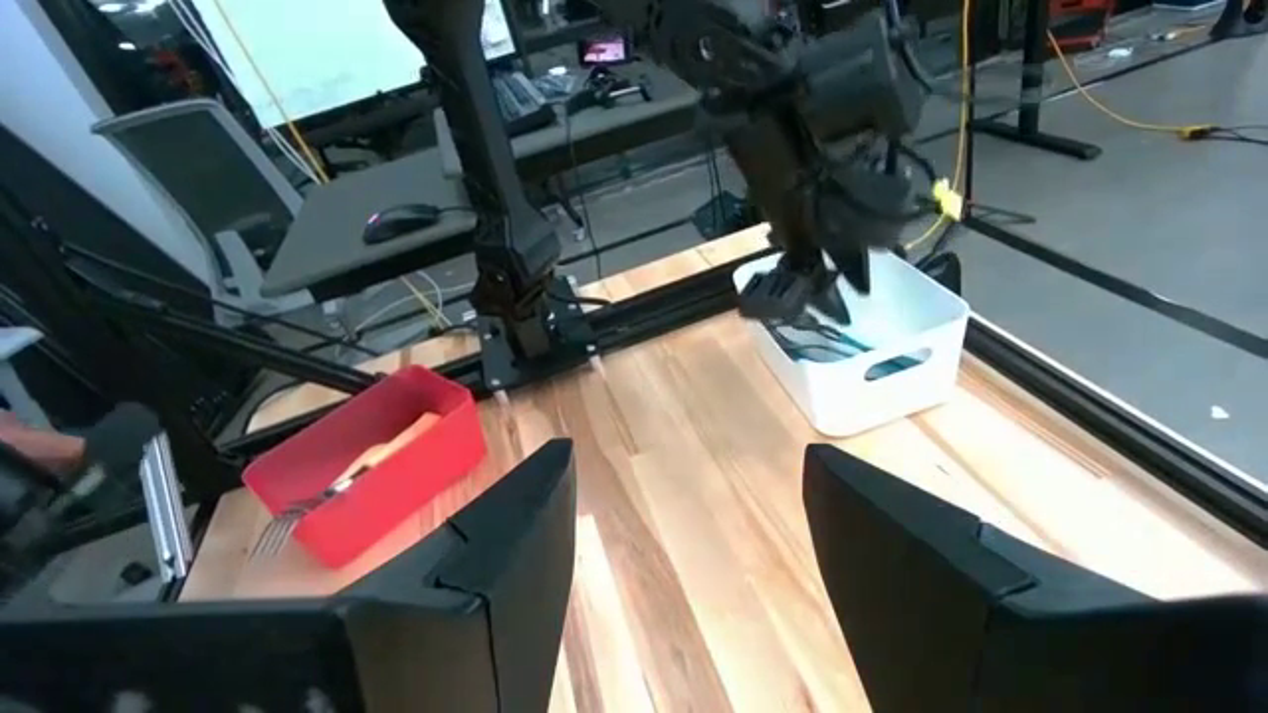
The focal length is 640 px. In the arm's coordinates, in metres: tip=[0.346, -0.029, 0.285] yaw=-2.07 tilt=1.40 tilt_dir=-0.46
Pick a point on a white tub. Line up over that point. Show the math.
White tub: at (884, 377)
Spot straight below the gripper: below the image
Gap right in the image ≈ 0.121 m
Gap up in the image ≈ 0.325 m
Image right, in the arm's axes = (cos(yaw), sin(yaw)) = (cos(-2.07), sin(-2.07)) = (-0.479, -0.878)
Image up, in the arm's axes = (-sin(yaw), cos(yaw)) = (0.878, -0.479)
Move = gap right * image right + gap up * image up = 0.121 * (-0.479, -0.878) + 0.325 * (0.878, -0.479) = (0.227, -0.262) m
Goal = tip + move = (0.346, -0.029) + (0.227, -0.262) = (0.573, -0.291) m
Length of the move = sqrt(0.227^2 + (-0.262)^2) = 0.347 m
Lined up already (within 0.02 m)? 0.347 >= 0.02, so no
